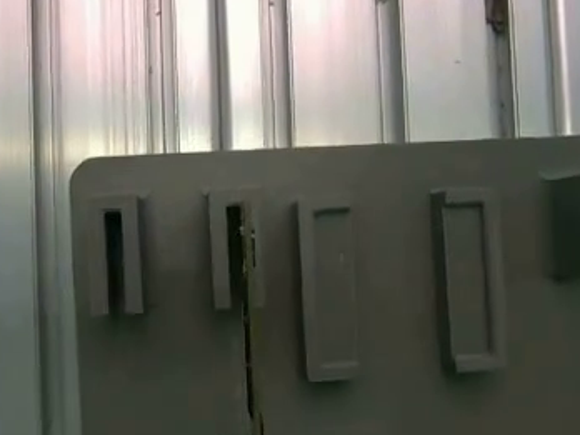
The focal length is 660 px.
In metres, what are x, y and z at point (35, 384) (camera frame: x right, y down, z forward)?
(-0.084, 0.056, 0.211)

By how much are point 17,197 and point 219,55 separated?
0.084 m

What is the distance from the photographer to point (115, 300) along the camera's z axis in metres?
0.204

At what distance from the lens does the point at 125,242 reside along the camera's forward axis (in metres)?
0.191

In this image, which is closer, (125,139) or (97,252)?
(97,252)

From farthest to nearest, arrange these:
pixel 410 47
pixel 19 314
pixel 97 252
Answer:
pixel 410 47 > pixel 19 314 > pixel 97 252

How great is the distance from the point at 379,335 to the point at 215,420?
6.0 centimetres

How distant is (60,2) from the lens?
0.218 metres

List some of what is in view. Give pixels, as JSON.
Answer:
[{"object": "stick", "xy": [249, 340]}]

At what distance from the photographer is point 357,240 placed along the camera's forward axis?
22.0cm

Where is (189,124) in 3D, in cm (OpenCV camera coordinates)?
(-3.4, -3.2, 22.3)

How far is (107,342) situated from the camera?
20.8cm

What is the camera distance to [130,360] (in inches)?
8.23

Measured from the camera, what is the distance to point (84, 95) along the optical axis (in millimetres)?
218

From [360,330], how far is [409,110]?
7.7cm

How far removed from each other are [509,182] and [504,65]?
0.147 feet

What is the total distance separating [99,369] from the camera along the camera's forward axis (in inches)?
8.17

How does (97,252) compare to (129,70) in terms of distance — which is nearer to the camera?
(97,252)
